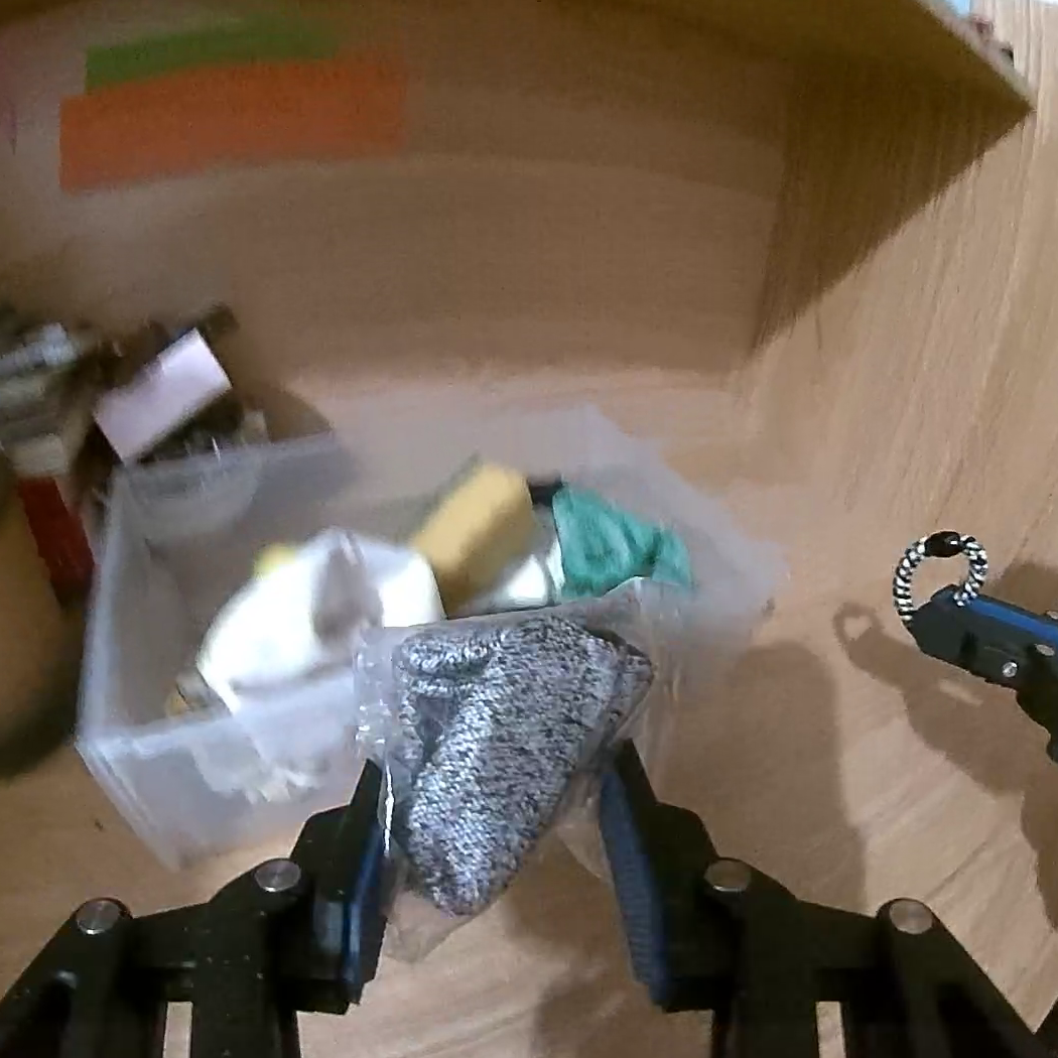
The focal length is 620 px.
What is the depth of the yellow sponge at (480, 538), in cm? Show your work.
Real size ≈ 4.0 cm
Endpoints: (443, 498), (507, 568)
Size in pixels = √((507 - 443)² + (568 - 498)²) = 95 px
Distance = focal length · real size / size in pixels = 620 · 4.0 / 95 = 26.1 cm
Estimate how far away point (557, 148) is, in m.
0.327
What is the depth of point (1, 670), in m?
0.170
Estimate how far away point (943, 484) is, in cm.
35.0
